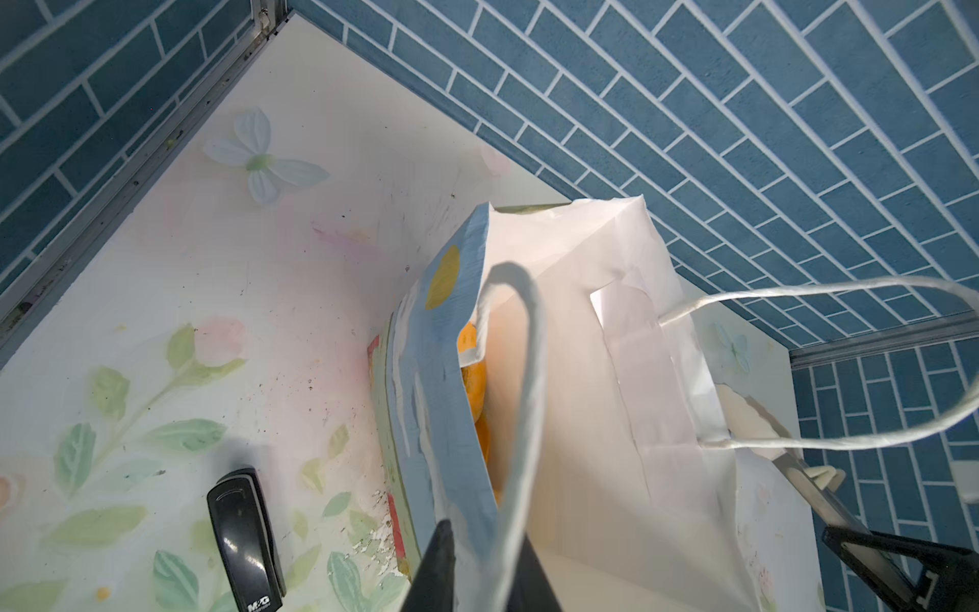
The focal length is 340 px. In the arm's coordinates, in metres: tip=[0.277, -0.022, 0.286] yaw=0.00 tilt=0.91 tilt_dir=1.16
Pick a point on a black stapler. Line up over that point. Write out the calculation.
Black stapler: pixel (236, 502)
Where the gripper would land: (467, 532)
Error right in the picture ≈ -0.077 m
Error up in the picture ≈ -0.007 m, ignoring height (the point only appears above the landing spot because of the viewpoint)
Picture right, in the arm's axes = (cos(yaw), sin(yaw)) = (cos(0.00), sin(0.00)) = (1.000, 0.000)
Picture up, in the arm's axes = (-sin(yaw), cos(yaw)) = (0.000, 1.000)
Move = error right × picture right + error up × picture up = -0.077 × (1.000, 0.000) + (-0.007) × (0.000, 1.000) = (-0.077, -0.007) m
Target = tip + move = (0.277, -0.022) + (-0.077, -0.007) = (0.200, -0.029) m
Distance to move = √((-0.077)² + (-0.007)²) = 0.077 m
Already lined up (within 0.02 m)? 0.077 ≥ 0.02, so no
